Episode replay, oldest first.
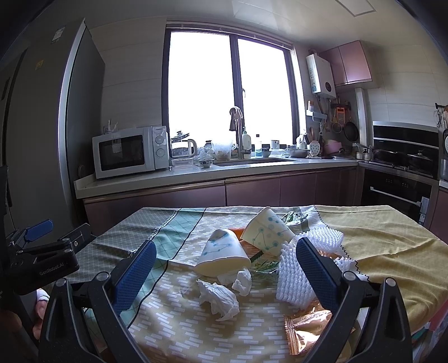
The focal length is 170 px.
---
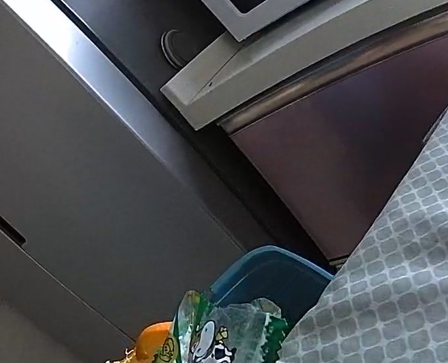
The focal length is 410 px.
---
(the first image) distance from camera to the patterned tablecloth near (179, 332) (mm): 153
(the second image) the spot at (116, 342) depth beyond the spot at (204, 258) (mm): 330
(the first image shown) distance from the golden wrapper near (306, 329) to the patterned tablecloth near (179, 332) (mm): 148
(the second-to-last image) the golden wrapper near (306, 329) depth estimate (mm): 128
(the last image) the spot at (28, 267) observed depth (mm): 884
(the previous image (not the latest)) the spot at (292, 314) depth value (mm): 171
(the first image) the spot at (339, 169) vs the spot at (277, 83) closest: spot at (339, 169)
